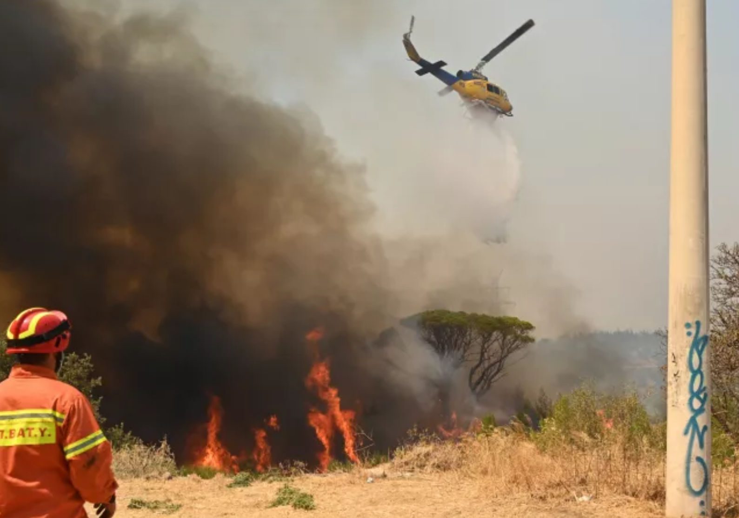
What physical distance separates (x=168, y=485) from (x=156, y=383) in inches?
807

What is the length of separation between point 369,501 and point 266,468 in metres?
21.6

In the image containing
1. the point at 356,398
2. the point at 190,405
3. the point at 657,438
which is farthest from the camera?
the point at 356,398

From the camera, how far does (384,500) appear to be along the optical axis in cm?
970

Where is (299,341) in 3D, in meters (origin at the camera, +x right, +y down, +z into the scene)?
(-3.71, 4.37, 37.22)

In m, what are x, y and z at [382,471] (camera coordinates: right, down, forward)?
(0.23, 3.68, 12.16)

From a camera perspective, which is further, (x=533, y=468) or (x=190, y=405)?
(x=190, y=405)

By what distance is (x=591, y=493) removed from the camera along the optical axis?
8922 mm

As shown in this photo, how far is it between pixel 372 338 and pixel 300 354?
727 centimetres

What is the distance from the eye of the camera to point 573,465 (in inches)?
388

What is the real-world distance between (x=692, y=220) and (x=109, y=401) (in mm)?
26991

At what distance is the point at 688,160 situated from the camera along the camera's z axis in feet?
27.1

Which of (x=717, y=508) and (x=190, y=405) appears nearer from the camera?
(x=717, y=508)

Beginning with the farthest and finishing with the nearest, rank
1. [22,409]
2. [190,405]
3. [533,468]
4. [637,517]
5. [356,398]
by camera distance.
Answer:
[356,398] > [190,405] > [533,468] > [637,517] > [22,409]

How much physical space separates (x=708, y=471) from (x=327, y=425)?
28.2 meters

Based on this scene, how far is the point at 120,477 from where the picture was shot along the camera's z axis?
12.9 meters

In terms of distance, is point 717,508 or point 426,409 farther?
point 426,409

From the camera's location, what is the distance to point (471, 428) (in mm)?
27781

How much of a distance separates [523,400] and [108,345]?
2911 centimetres

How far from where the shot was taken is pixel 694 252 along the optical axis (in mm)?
8117

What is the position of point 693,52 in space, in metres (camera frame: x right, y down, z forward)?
(3.83, -2.45, 8.34)

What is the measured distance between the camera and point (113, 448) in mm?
18234

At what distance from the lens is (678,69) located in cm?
841
